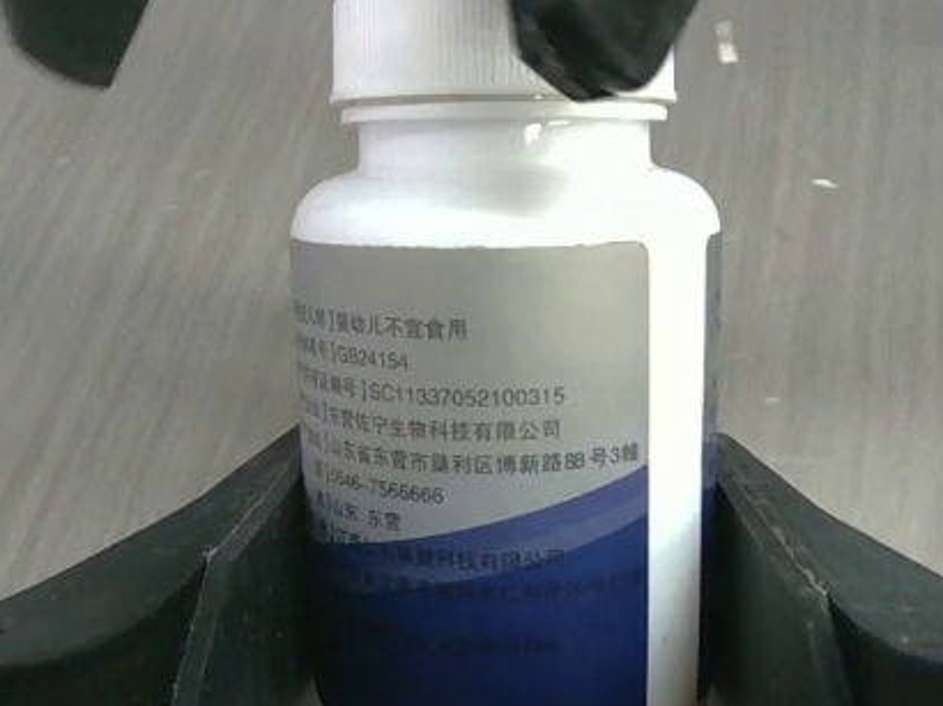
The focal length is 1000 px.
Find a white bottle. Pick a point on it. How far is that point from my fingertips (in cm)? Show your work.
Where the fingertips would meet: pixel (505, 448), depth ≈ 14.9 cm
White bottle: pixel (502, 256), depth ≈ 9.5 cm
Ahead = object depth − fingertip depth = 9.5 − 14.9 = -5.4 cm
Right of the fingertips ≈ 0.1 cm
Down from the fingertips ≈ -2.5 cm
Total distance = √(ahead² + right² + down²) = √((-5.4)² + 0.1² + (-2.5)²) = 6.0 cm
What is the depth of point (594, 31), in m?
0.07
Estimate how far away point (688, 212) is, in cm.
10.4
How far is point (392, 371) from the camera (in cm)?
10.0
